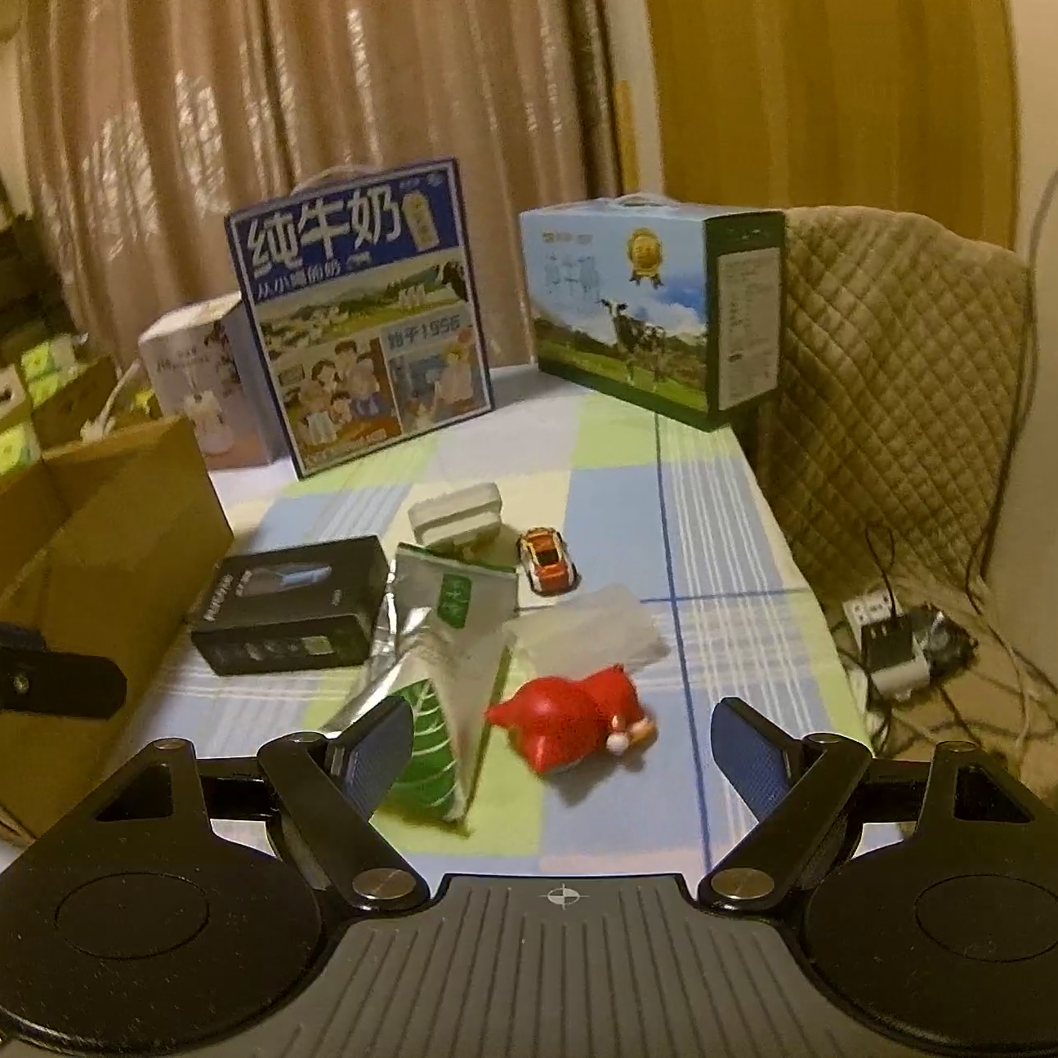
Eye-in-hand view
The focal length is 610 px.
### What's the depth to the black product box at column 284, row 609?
35 centimetres or so.

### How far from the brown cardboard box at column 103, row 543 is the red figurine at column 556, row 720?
I get 32 centimetres.

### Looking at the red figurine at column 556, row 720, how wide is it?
4 centimetres or so.

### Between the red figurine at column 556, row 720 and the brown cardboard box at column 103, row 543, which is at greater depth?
Farther: the brown cardboard box

